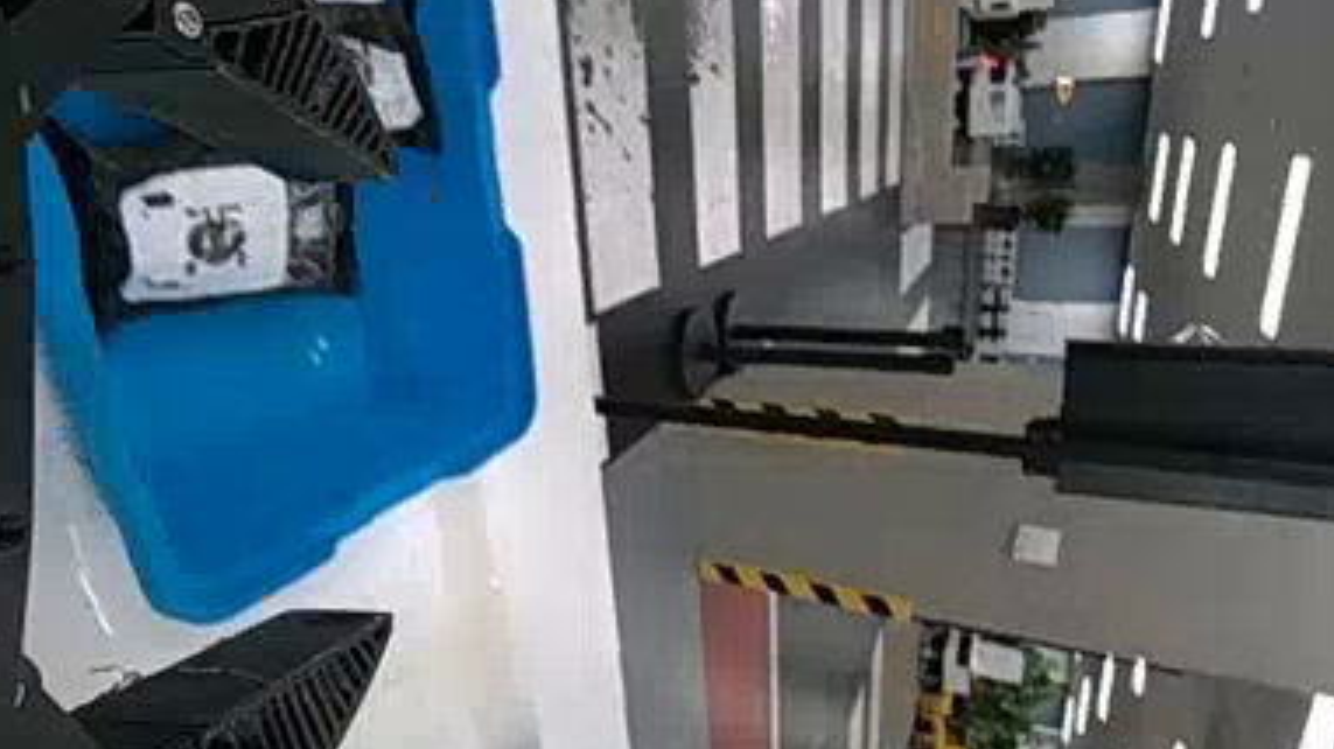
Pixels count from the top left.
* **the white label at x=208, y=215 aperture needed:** 62 millimeters.
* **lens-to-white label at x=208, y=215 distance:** 296 millimeters.
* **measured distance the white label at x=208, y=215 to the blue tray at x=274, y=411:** 126 millimeters.
